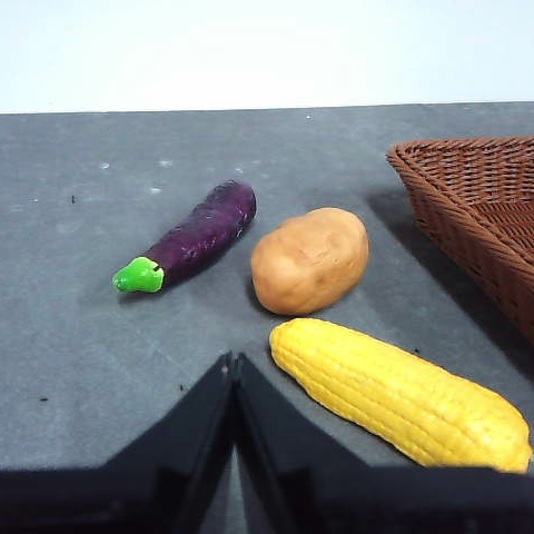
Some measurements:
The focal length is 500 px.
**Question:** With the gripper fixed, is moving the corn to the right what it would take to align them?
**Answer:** no

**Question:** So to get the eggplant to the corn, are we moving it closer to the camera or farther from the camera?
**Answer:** closer

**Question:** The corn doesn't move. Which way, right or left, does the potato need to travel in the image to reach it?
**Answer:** right

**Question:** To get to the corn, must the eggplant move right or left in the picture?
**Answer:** right

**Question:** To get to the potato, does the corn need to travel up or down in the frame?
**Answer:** up

